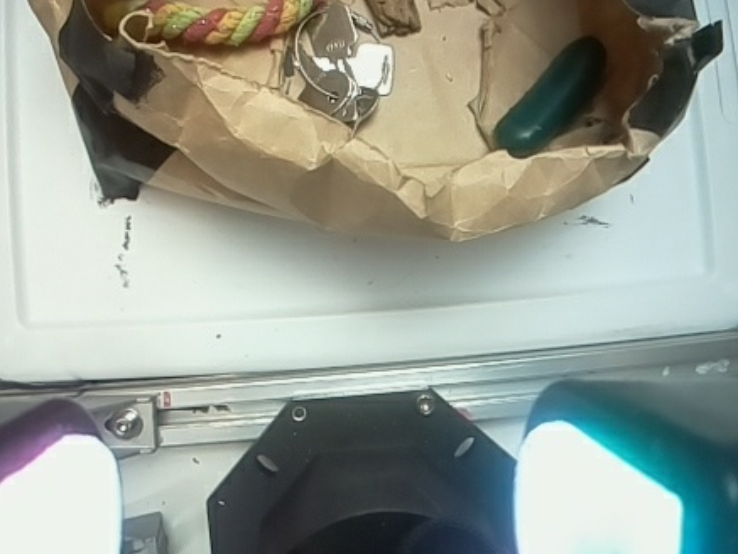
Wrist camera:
Q1. Which of the paper nest at (291,184) and the spot at pixel (32,105) is at the greater distance from the camera?
1) the paper nest at (291,184)
2) the spot at pixel (32,105)
A1. 2) the spot at pixel (32,105)

Q2. What distance separates the spot at pixel (151,380) from the camera?
1) 0.276 m
2) 0.486 m
3) 0.157 m
4) 0.089 m
A2. 1) 0.276 m

Q3. What depth does the camera see the spot at pixel (640,130) at?
1) 0.197 m
2) 0.362 m
A3. 1) 0.197 m

Q4. From this vantage point, how far off is the spot at pixel (269,134)?
1) 0.372 m
2) 0.089 m
3) 0.761 m
4) 0.182 m
A4. 4) 0.182 m

